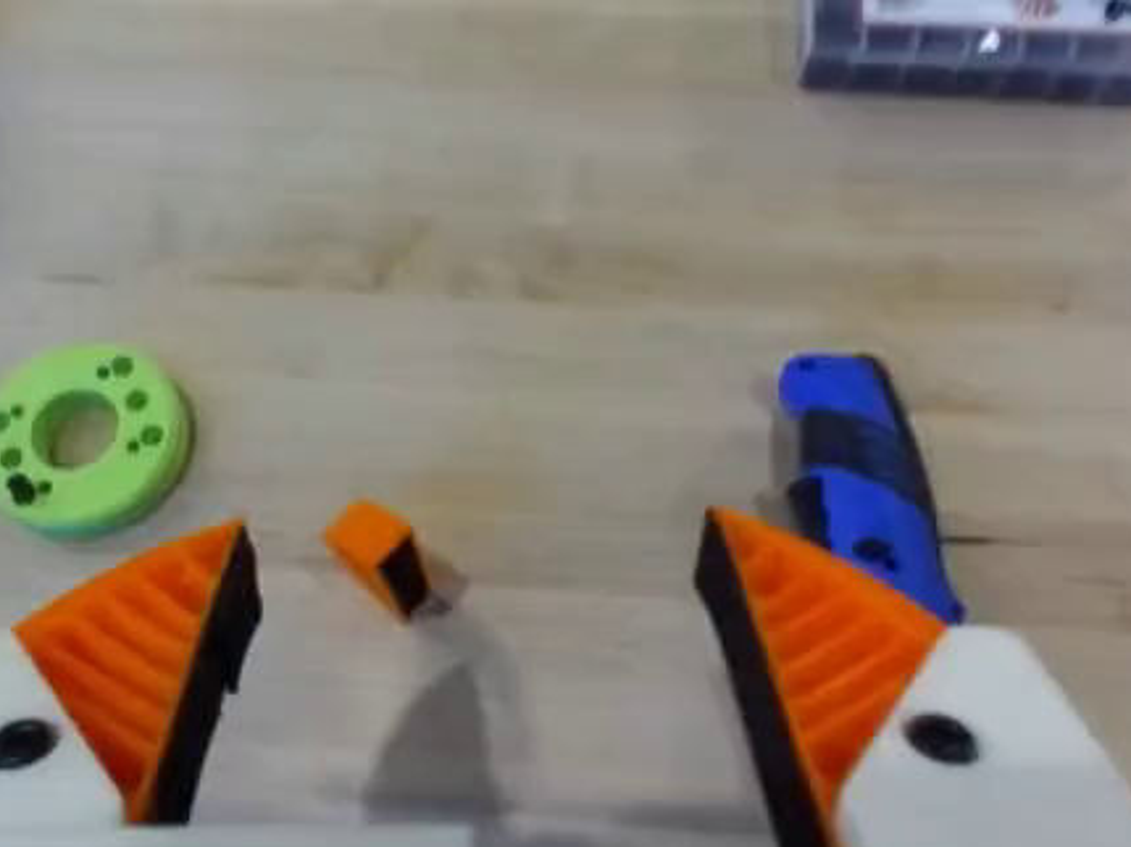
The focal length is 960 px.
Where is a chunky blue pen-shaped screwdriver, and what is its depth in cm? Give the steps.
Position in the image: (861, 474)
Edge pixels: (788, 513), (927, 475)
Size in pixels = √((927 − 788)² + (513 − 475)²) = 144 px
Actual size ≈ 5.4 cm
Depth = focal length × actual size / size in pixels = 960 × 5.4 / 144 = 36.0 cm
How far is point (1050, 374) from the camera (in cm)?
42.3
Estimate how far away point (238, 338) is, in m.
0.45
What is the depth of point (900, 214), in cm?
45.9
